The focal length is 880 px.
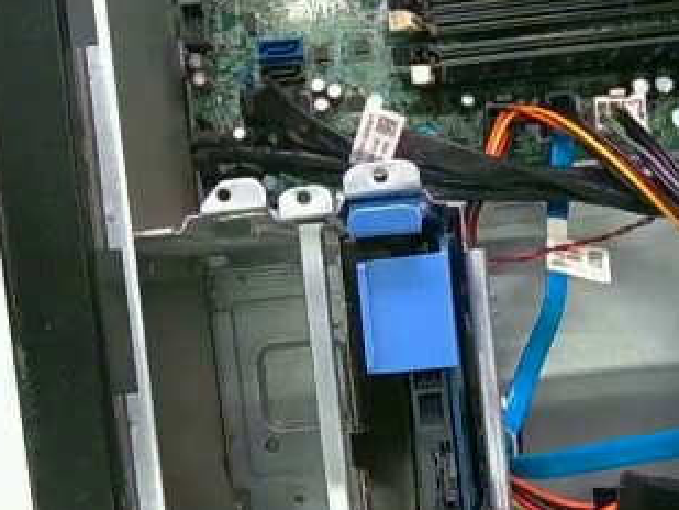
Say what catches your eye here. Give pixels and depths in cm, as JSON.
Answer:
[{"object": "metal drive cage", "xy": [264, 427], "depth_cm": 35.6}]

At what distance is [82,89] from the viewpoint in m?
0.195

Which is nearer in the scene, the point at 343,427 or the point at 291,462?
the point at 343,427

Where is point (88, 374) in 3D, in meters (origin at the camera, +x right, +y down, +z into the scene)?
(-0.053, 0.026, 0.189)

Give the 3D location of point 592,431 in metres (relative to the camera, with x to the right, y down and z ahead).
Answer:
(0.104, 0.073, 0.348)

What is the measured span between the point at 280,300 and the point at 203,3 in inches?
4.66

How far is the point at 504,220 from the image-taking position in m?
0.332

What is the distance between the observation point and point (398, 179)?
198 mm

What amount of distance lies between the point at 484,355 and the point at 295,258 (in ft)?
0.523

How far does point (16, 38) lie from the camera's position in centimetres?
19.2

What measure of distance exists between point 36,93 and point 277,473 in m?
0.208

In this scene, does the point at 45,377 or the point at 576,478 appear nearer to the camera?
the point at 45,377

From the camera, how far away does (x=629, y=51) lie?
0.316 meters

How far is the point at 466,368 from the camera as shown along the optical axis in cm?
20.9

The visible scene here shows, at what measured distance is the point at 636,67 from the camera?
32.5 cm

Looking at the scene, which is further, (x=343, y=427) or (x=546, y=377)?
(x=546, y=377)

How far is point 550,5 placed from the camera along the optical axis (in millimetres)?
329

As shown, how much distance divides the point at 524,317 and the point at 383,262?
0.547ft
